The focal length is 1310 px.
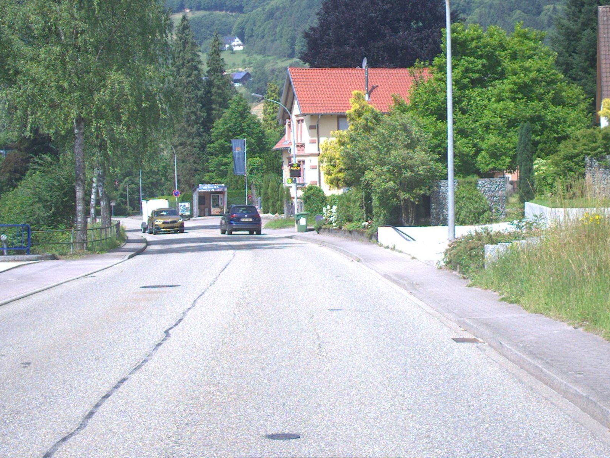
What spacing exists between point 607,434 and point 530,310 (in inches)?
363

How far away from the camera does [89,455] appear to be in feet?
26.6

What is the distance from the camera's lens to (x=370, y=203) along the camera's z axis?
55440 mm

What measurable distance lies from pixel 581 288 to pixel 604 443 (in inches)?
330

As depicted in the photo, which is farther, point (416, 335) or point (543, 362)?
point (416, 335)

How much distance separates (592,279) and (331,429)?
8.31 m

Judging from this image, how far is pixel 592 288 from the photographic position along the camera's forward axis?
16135 mm

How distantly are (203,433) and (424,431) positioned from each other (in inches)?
59.3

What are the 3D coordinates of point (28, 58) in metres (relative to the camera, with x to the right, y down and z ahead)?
(-9.00, -5.50, 42.55)

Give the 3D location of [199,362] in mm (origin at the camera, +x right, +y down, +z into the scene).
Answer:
(-1042, 1307, 12868)

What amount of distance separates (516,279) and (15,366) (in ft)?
34.1

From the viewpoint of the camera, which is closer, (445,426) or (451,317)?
(445,426)

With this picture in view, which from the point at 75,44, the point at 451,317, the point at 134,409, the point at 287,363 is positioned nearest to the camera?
the point at 134,409

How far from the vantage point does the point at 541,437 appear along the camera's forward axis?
874 centimetres

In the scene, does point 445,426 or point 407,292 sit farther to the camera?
point 407,292

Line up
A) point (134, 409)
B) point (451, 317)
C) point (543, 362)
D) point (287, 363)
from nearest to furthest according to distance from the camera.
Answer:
point (134, 409)
point (543, 362)
point (287, 363)
point (451, 317)

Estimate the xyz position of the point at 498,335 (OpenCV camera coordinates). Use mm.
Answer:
(2157, 1182, 14593)

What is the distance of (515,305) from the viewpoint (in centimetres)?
1904

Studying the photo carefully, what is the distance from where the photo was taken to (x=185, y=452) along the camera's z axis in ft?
27.1

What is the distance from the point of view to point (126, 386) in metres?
11.3

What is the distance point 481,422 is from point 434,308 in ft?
33.6

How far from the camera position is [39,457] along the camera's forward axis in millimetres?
8019

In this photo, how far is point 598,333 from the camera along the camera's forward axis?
1404 cm
